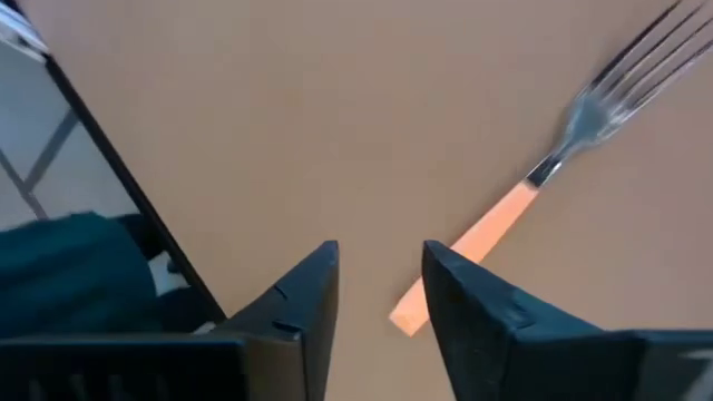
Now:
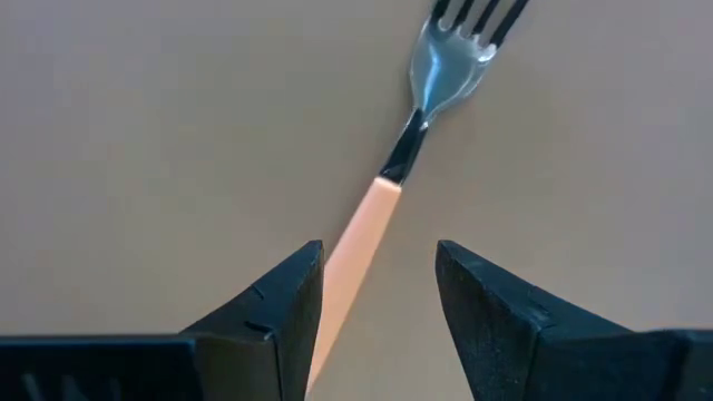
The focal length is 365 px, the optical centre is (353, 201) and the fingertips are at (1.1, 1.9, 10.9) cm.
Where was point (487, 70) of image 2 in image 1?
[623, 126]
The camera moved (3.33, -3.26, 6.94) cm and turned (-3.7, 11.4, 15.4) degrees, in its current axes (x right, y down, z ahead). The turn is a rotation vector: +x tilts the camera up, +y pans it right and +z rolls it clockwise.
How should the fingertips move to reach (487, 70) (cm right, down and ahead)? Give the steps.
Match in image 1: (623, 126)
Lens distortion: small, but the shift is too small to rely on once the turn is undone
Depth by eye ~ 12.6 cm
Right of the camera = (x - centre x) * depth / focal length = (487 - 353) * 12.6 / 365 = 4.6 cm
Down from the camera = (y - centre y) * depth / focal length = (70 - 201) * 12.6 / 365 = -4.5 cm
From the fingertips = (right, down, depth) - fingertips = (4.6, -4.5, 12.6) - (1.1, 1.9, 10.9) = (3.5, -6.4, 1.7) cm
Between the fingers? no
